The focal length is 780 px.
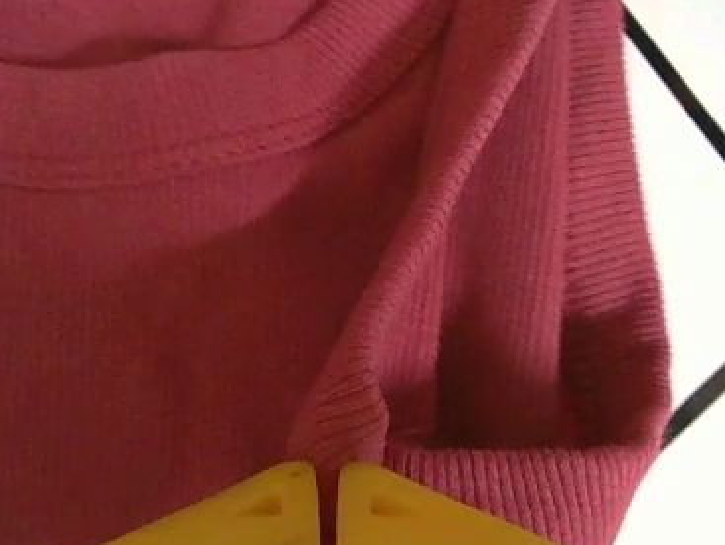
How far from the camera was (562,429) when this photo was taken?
127 millimetres

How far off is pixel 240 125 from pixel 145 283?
0.098ft

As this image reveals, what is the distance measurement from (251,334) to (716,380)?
8.6 centimetres

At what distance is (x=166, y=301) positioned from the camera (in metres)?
0.125

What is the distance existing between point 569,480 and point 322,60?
0.076 m

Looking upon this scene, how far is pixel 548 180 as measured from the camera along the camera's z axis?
0.128 metres

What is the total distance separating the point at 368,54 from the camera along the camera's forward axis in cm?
13.3

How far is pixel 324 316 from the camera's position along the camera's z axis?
0.129 meters

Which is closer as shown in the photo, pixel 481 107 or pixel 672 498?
pixel 481 107

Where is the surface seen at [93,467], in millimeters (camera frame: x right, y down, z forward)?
(-42, 30, 120)

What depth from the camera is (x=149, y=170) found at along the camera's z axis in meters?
0.124

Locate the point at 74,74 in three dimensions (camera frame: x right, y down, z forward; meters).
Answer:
(-0.047, -0.032, 0.122)

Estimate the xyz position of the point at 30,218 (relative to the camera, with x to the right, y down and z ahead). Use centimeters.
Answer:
(-5.3, -0.9, 12.1)

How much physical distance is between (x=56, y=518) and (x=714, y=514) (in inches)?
4.43

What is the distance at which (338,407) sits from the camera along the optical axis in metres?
0.105

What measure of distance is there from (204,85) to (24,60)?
0.100ft

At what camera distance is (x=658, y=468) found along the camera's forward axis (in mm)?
144

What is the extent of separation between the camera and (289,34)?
132 millimetres

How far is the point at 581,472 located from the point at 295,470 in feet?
0.152

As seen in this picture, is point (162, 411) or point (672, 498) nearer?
point (162, 411)
